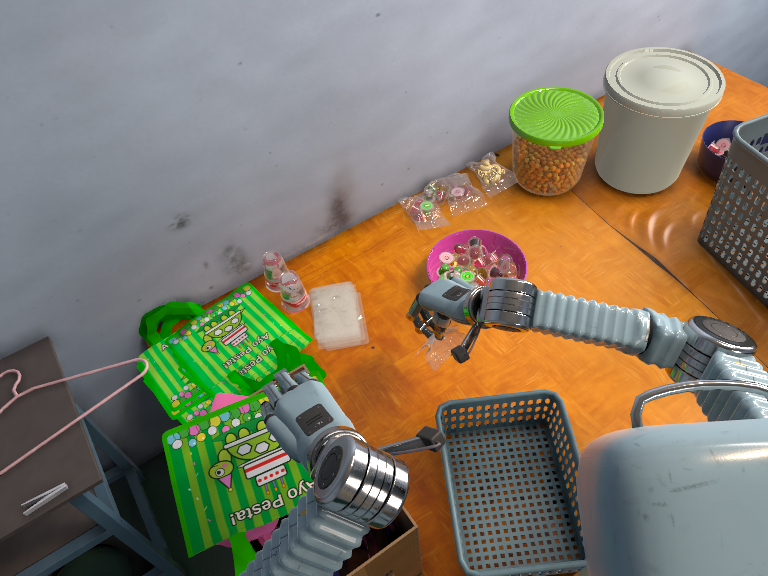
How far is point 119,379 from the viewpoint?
140.0 cm

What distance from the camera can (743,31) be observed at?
2024 mm

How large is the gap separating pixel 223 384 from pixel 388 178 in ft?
2.060

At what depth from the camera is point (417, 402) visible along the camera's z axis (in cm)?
120.0

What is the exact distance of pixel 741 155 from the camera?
1.179 meters

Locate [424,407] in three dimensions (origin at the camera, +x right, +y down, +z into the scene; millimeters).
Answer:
(80, 235, 1192)

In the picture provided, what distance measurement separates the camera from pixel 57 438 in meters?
1.059

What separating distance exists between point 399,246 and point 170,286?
53.3 cm

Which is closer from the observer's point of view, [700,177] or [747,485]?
[747,485]

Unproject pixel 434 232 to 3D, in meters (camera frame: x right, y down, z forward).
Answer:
(0.124, -0.137, 1.490)

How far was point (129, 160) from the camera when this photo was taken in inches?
42.34

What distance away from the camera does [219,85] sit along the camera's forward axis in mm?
1083

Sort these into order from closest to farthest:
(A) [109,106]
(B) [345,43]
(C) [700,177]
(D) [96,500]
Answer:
(A) [109,106]
(D) [96,500]
(B) [345,43]
(C) [700,177]

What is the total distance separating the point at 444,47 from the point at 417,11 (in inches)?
4.88

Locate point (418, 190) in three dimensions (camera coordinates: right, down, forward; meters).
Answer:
(0.090, -0.255, 1.583)

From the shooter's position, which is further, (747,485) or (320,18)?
(320,18)

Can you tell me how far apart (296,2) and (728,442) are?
98.8 centimetres

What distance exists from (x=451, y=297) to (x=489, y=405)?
320mm

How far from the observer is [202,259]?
4.313 feet

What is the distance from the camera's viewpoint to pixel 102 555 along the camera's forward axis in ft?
4.929

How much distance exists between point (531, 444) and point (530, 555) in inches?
7.76

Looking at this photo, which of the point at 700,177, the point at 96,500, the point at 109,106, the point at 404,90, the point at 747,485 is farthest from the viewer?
the point at 700,177

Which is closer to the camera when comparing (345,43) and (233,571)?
(345,43)
